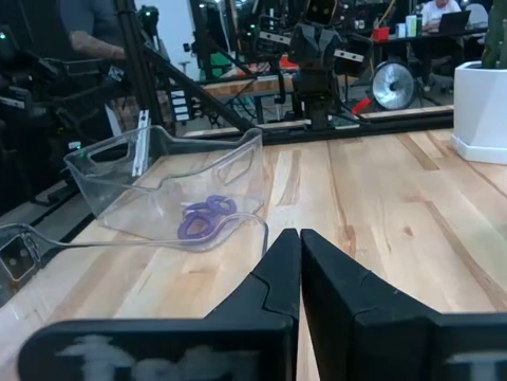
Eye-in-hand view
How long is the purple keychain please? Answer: 0.08 m
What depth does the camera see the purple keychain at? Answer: 0.41 m
